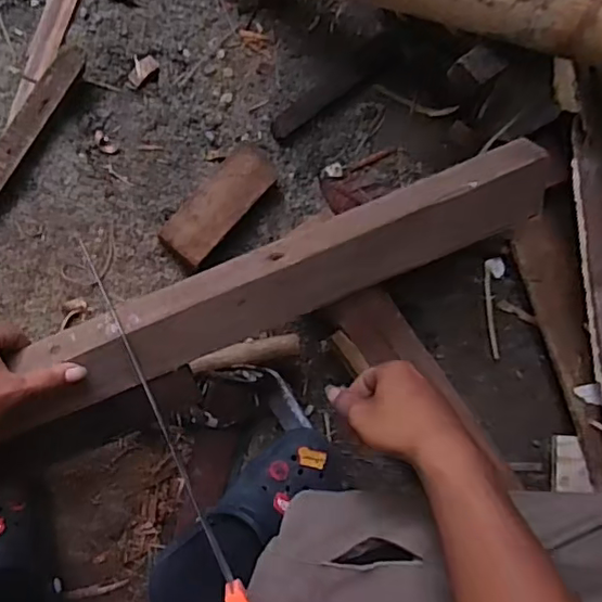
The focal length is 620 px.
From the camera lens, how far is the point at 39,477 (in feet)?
2.003

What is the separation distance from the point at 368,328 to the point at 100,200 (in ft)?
1.128

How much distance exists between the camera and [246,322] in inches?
22.40

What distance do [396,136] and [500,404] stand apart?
341 mm

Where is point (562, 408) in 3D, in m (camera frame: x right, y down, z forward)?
(0.281, 0.128, 0.793)

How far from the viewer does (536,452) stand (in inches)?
31.39

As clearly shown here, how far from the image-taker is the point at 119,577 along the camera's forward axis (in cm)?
67.7

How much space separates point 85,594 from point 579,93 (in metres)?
0.751

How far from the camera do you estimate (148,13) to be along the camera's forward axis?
759 mm

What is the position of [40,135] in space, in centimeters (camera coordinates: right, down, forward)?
(-30.9, -19.5, 69.3)

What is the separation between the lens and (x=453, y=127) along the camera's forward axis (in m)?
0.809

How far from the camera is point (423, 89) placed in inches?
31.89

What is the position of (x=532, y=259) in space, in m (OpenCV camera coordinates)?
(0.239, -0.041, 0.776)

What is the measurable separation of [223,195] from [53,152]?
213 mm

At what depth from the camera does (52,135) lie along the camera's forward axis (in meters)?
0.709

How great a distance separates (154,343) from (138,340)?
0.016m

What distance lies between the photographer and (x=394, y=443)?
1.526 ft
